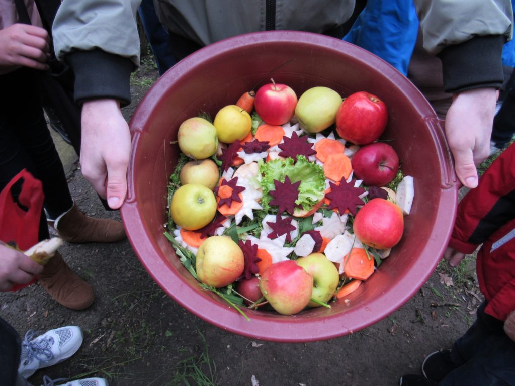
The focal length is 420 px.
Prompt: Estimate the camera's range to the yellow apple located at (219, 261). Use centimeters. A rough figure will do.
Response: That's 66 centimeters.

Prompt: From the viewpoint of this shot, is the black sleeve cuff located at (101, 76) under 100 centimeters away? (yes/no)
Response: Yes

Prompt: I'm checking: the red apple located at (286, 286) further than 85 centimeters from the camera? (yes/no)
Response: No

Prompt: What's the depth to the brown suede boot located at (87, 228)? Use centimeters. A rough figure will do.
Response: Maybe 114 centimeters.

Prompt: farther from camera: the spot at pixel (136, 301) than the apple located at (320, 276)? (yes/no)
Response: Yes

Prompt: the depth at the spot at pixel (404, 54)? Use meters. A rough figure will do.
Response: It's 0.94 meters away.

